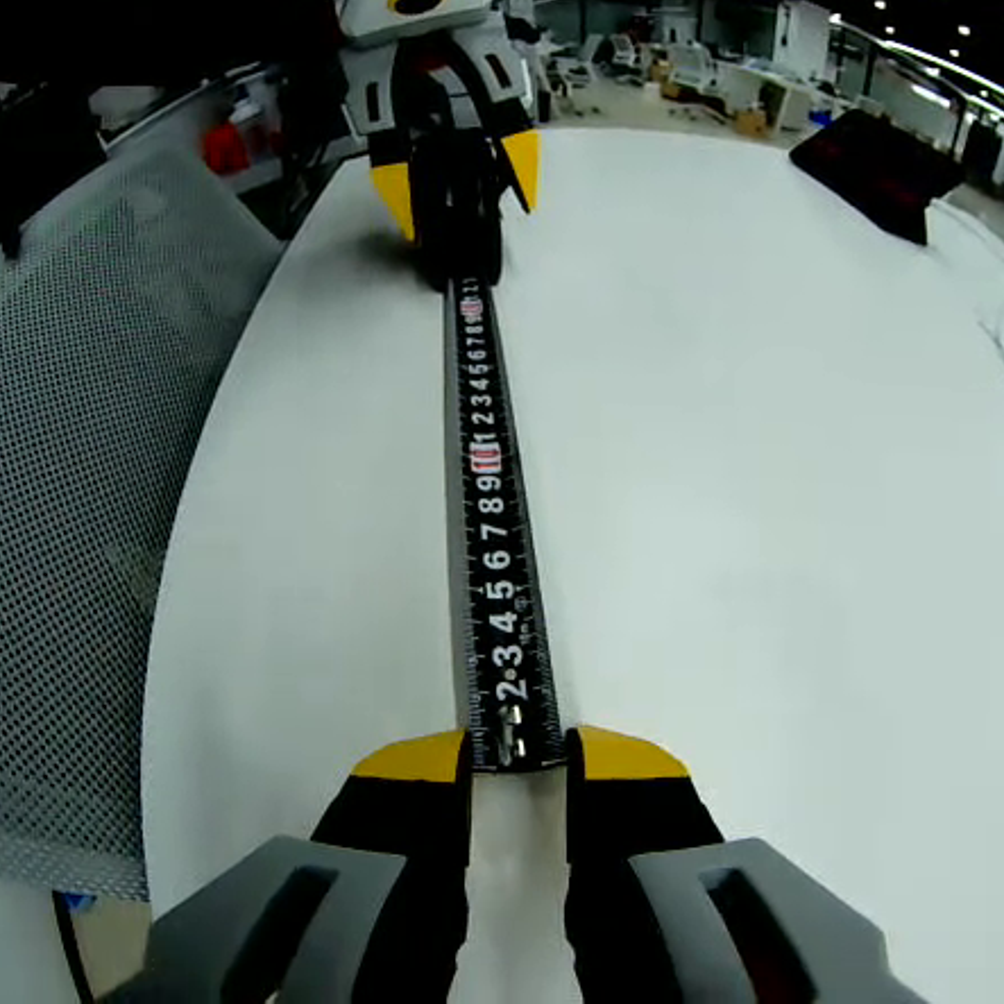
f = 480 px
would the tape measure be more than 4 cm across
no

